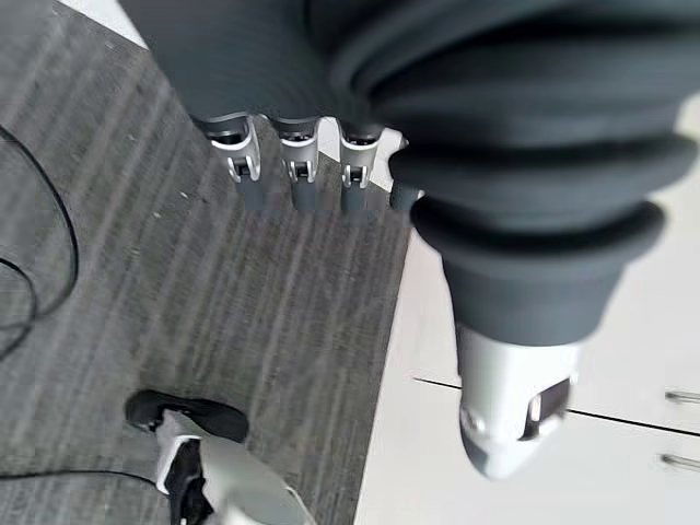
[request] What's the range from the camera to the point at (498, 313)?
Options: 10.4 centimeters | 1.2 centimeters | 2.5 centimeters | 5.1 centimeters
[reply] 5.1 centimeters
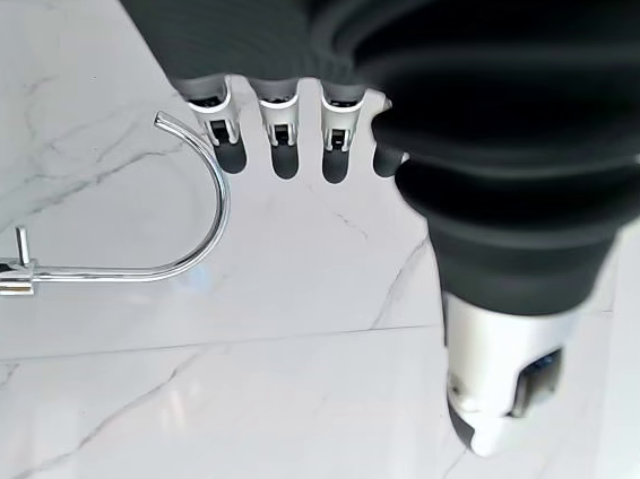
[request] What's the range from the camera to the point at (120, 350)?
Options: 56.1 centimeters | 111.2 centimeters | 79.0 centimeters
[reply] 56.1 centimeters
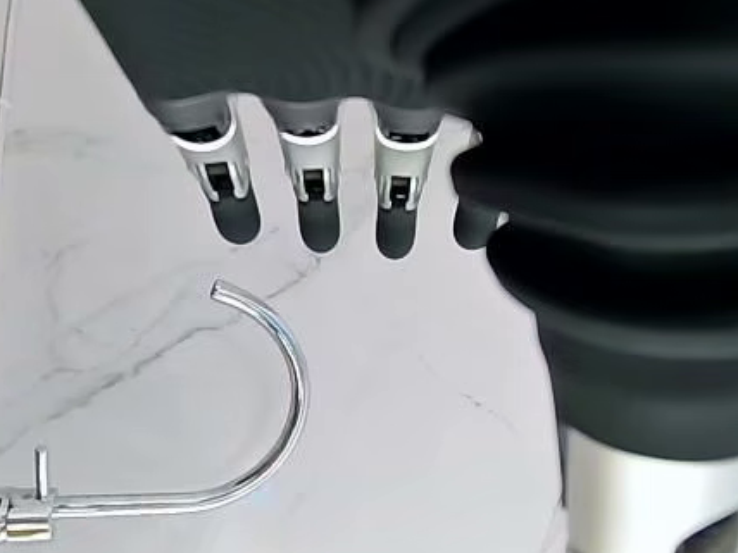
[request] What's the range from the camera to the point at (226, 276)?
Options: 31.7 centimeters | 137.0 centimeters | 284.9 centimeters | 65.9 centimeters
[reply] 65.9 centimeters
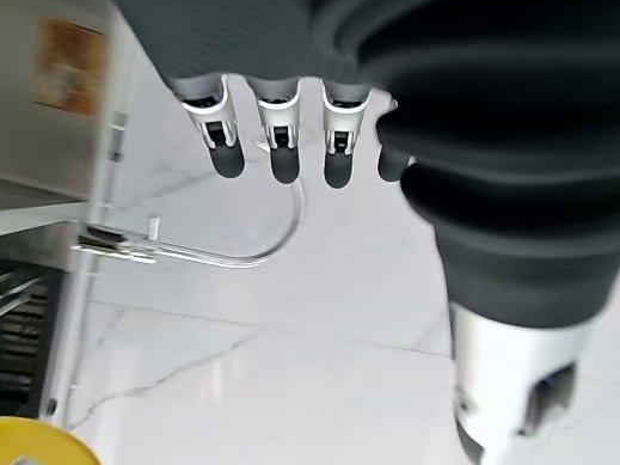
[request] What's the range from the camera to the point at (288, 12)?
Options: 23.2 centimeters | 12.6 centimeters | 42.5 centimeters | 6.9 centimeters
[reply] 6.9 centimeters
